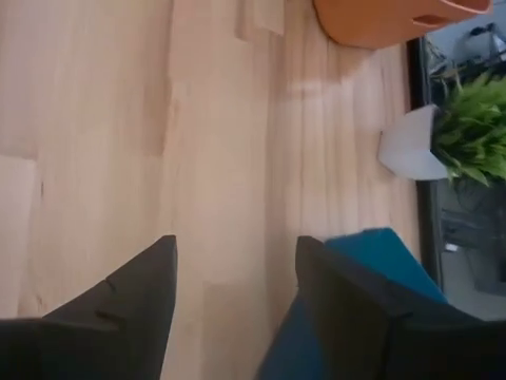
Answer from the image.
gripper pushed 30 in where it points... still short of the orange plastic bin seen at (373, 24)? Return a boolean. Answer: false
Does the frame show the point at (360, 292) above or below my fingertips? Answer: below
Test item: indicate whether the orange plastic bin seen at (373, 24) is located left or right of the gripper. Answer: right
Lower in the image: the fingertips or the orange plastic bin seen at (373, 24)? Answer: the fingertips
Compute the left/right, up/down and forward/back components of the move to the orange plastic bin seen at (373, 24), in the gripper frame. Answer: right 7.2 in, up 3.9 in, forward 13.4 in
